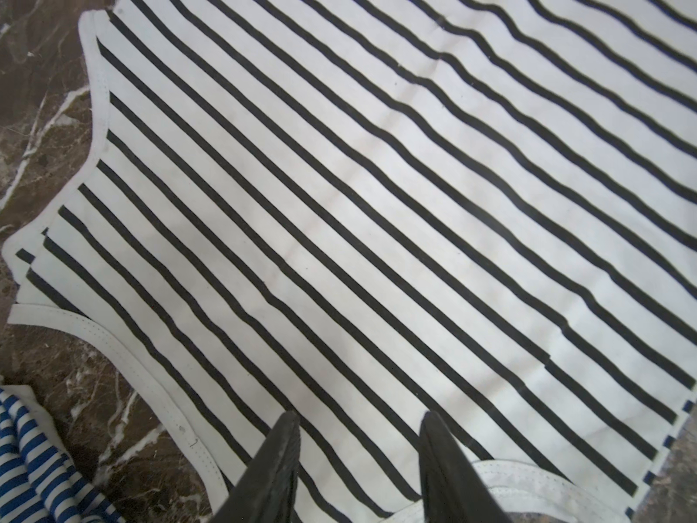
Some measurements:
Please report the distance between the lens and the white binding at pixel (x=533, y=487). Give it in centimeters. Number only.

14.3

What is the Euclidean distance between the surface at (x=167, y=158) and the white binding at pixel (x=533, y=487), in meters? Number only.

0.275

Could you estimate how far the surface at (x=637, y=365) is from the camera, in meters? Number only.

0.141

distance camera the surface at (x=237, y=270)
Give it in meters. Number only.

0.179

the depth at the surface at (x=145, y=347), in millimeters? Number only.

184

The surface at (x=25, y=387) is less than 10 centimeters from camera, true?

No

